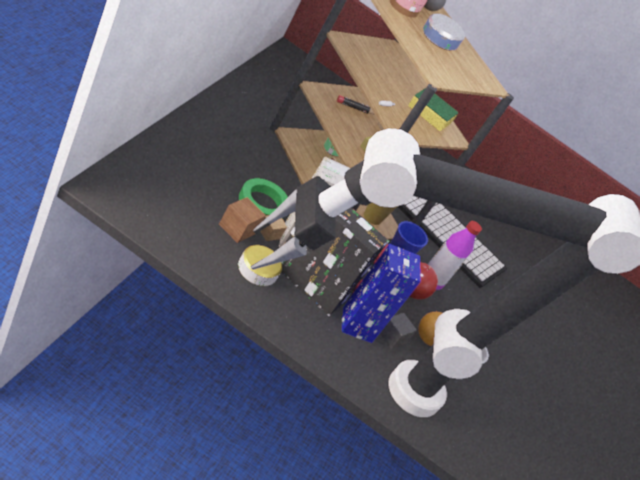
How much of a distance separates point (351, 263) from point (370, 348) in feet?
0.643

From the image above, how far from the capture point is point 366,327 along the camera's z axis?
1.745 metres

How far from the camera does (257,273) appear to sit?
1720mm

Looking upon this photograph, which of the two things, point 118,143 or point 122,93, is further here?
point 118,143

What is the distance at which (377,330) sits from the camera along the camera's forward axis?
1.748 m

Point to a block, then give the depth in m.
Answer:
(241, 219), 1.772 m

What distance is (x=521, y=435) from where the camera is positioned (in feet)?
5.858

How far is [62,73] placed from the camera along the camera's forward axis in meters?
3.163

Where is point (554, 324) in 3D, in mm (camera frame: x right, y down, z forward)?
(569, 205, 2097)

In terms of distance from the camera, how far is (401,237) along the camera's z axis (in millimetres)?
1933

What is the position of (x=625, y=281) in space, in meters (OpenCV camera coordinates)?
(0.839, 0.114, 2.375)

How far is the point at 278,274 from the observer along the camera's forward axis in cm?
174.6

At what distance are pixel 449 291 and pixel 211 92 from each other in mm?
754

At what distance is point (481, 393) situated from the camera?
181.8cm

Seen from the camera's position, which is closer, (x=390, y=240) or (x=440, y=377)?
(x=440, y=377)

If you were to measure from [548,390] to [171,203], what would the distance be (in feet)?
3.024

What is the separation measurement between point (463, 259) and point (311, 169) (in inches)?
16.93

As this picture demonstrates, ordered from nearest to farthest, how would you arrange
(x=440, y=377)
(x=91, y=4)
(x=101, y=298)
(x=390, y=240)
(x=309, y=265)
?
(x=440, y=377)
(x=309, y=265)
(x=390, y=240)
(x=101, y=298)
(x=91, y=4)

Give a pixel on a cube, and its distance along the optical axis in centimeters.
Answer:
(274,230), 182.8 centimeters
